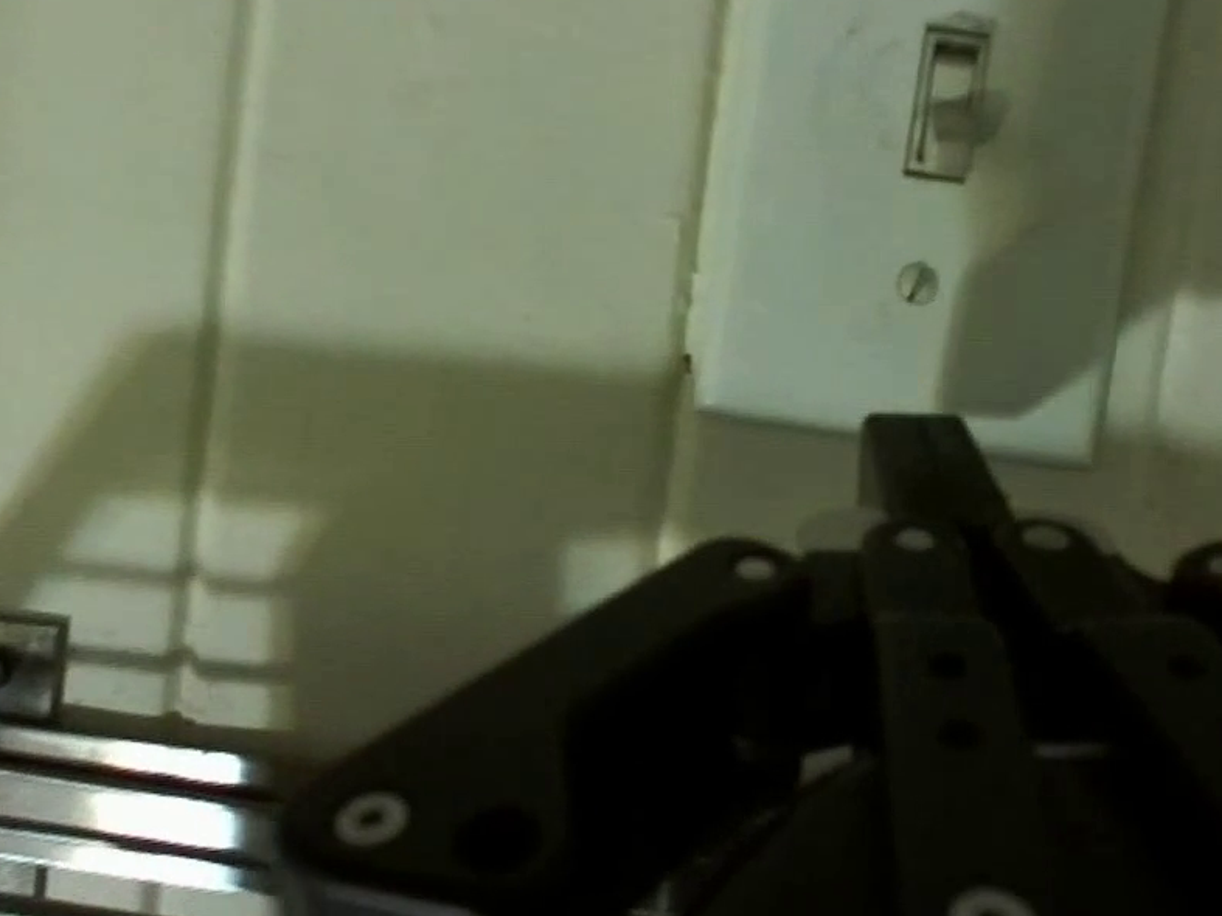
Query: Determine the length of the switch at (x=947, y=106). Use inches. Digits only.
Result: 1.0
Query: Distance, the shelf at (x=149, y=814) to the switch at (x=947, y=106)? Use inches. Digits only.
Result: 7.3
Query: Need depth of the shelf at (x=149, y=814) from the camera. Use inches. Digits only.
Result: 7.9
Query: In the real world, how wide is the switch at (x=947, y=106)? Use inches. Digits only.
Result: 0.5
